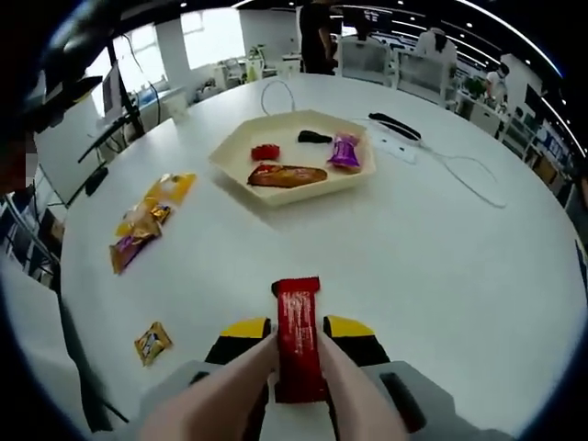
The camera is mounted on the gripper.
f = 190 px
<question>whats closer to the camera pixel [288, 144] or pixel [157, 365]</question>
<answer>Pixel [157, 365].</answer>
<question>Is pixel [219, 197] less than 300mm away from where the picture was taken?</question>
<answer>Yep.</answer>
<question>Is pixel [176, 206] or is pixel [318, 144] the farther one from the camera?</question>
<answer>Pixel [318, 144].</answer>
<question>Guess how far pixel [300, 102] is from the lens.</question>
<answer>413mm.</answer>
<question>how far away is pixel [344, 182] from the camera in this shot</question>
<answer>182mm.</answer>
